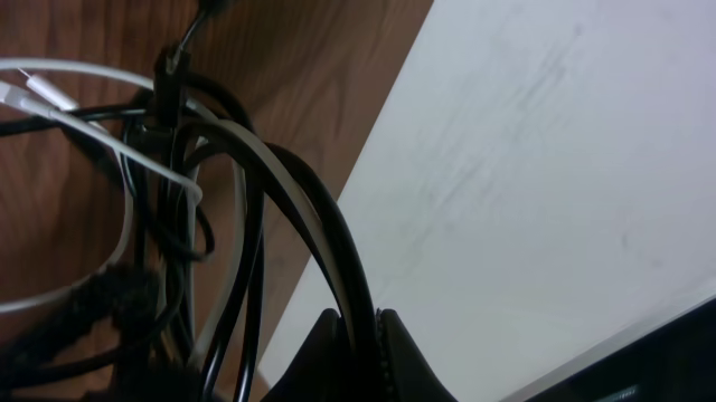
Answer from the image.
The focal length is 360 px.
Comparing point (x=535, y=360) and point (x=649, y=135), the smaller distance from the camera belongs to point (x=649, y=135).
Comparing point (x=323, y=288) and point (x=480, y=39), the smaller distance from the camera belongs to point (x=480, y=39).
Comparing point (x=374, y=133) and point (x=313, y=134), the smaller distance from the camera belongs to point (x=313, y=134).
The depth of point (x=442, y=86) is 40.4 cm.
